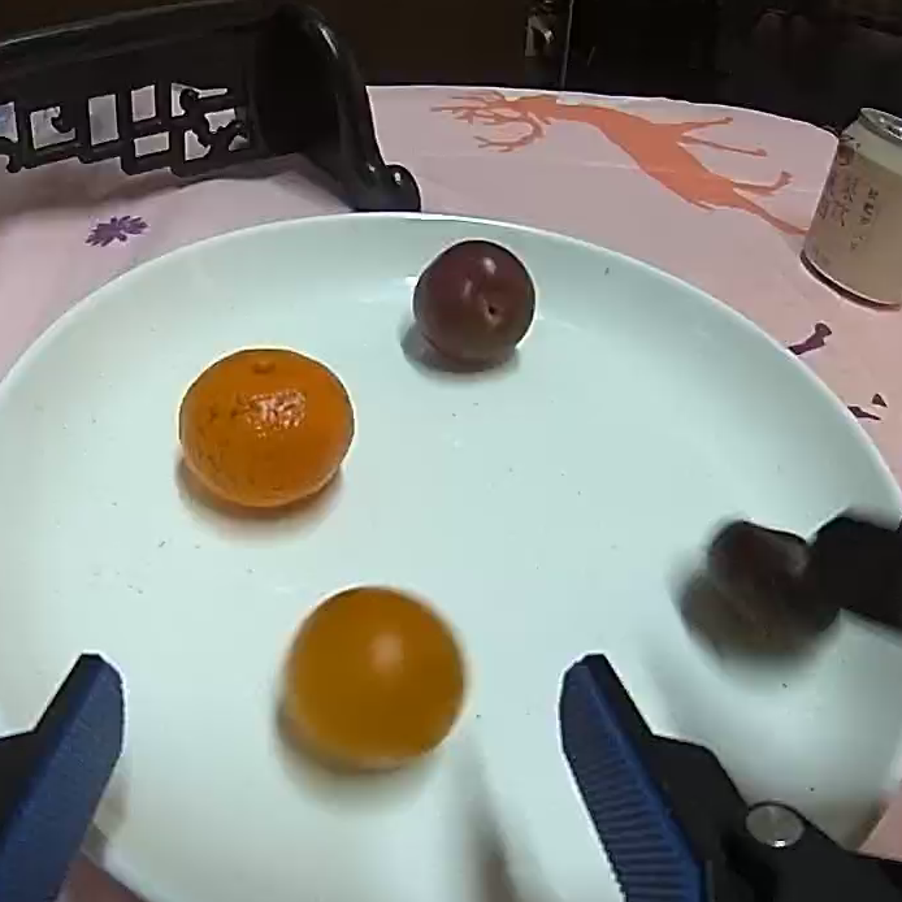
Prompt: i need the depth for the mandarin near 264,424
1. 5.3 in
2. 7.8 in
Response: 2.

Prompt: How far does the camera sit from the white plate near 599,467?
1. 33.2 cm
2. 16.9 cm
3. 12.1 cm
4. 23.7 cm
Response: 4.

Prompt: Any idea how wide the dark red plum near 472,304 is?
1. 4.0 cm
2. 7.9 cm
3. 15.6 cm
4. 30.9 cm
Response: 1.

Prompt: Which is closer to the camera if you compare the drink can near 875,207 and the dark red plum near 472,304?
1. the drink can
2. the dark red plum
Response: 2.

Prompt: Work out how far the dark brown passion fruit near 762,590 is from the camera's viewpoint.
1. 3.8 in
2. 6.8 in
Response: 2.

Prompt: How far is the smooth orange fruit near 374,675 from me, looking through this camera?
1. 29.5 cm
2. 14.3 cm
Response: 2.

